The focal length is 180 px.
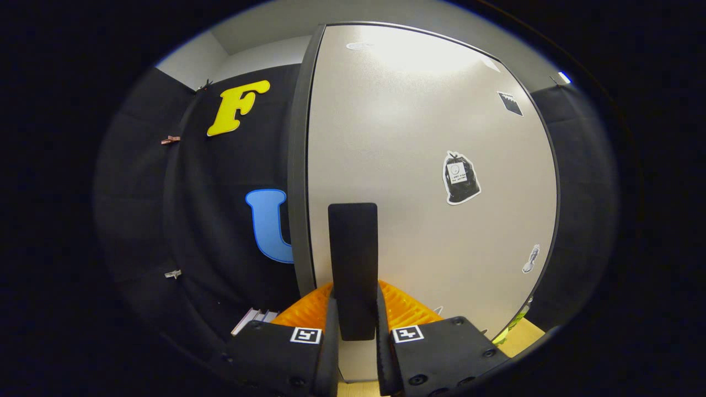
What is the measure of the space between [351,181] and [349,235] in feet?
0.17

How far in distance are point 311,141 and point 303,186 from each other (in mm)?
42

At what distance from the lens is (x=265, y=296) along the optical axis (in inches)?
22.33

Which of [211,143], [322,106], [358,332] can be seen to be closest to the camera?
[358,332]

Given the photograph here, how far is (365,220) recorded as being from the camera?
10.3 cm

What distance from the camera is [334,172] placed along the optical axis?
0.444ft

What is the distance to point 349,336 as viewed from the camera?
4.05 inches

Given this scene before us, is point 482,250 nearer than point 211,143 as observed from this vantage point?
Yes

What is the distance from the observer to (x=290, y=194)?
0.446 feet

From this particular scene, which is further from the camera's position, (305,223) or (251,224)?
(251,224)

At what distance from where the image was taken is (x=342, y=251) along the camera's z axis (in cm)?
10.4

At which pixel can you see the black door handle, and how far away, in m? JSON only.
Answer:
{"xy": [353, 264], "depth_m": 0.104}

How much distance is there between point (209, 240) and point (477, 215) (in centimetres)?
80.8

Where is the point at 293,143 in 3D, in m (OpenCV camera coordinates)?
(-0.053, -0.058, 0.134)

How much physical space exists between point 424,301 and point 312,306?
0.377 ft

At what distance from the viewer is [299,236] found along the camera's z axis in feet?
0.45

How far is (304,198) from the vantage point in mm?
135

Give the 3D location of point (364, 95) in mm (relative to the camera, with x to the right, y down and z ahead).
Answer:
(6, -112, 132)
